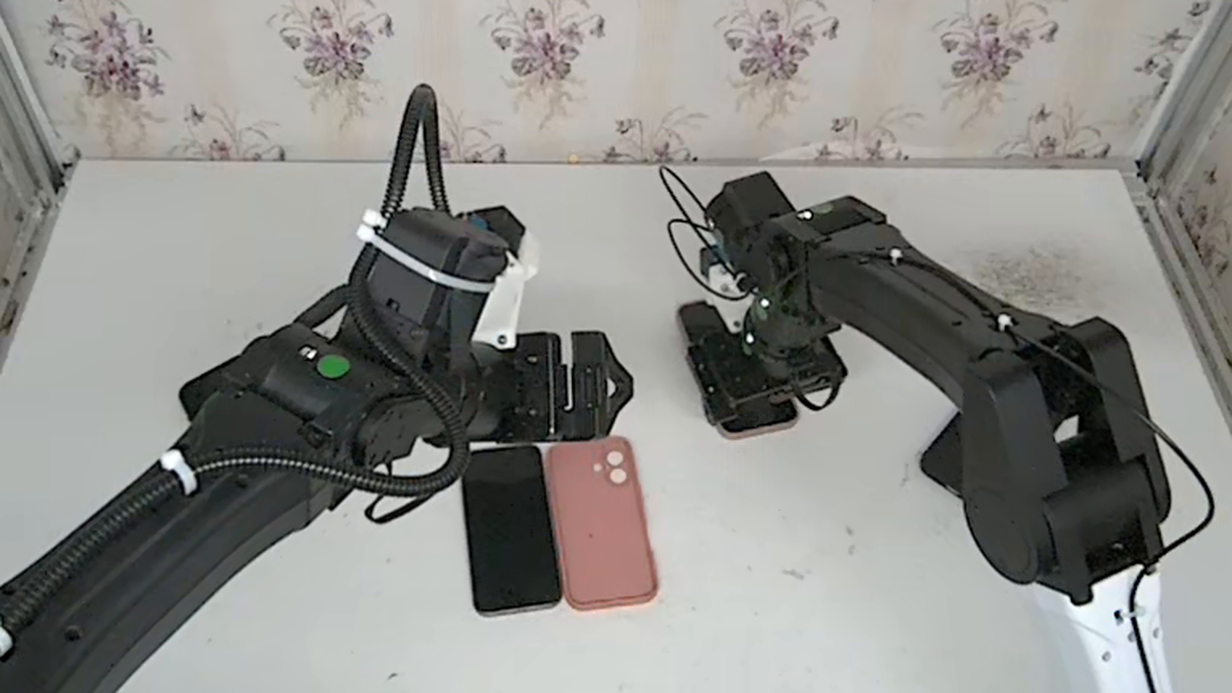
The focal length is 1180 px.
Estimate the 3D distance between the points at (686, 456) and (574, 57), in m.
0.433
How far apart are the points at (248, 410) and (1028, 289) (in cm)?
84.6
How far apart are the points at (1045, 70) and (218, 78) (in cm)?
85.3
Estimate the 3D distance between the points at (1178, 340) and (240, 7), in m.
0.963
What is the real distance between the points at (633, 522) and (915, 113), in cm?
56.8
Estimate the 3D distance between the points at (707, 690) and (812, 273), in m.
0.335
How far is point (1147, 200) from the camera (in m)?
1.267
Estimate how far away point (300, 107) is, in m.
1.225
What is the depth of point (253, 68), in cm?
119.8
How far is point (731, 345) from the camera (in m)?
0.970
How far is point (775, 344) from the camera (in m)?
0.899
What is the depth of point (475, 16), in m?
1.170
